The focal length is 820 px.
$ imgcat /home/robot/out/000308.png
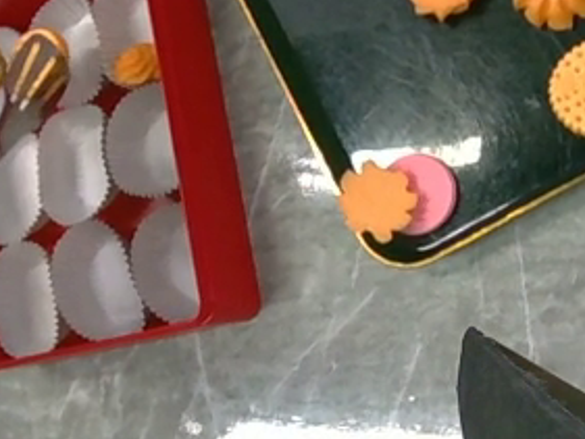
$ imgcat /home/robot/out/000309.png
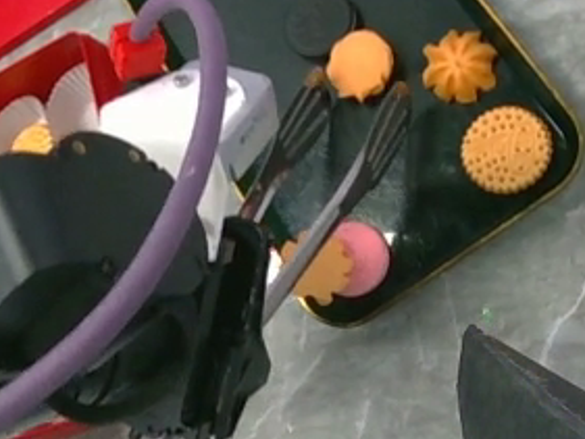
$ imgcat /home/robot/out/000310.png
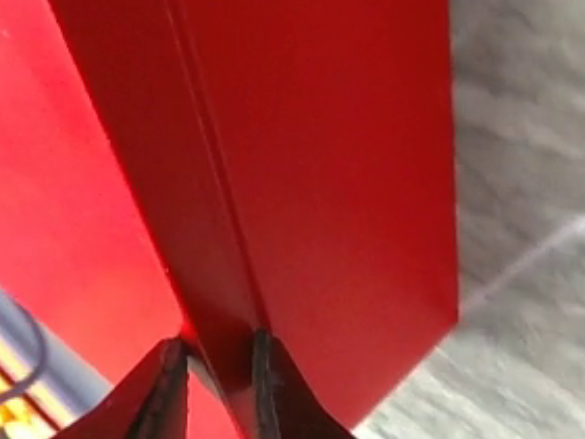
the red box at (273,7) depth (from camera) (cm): 11.5
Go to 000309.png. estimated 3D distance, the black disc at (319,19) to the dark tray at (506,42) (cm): 12.3
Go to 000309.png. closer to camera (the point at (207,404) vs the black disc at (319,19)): point at (207,404)
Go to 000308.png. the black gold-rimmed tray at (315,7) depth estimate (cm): 49.7
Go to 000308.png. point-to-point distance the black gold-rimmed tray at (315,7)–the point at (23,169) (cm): 23.5
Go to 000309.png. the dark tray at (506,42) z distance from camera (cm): 46.1
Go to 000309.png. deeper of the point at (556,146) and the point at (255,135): point at (556,146)
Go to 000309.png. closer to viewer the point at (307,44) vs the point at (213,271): point at (213,271)
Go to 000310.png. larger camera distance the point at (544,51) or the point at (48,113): point at (544,51)
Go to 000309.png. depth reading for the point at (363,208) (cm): 49.7
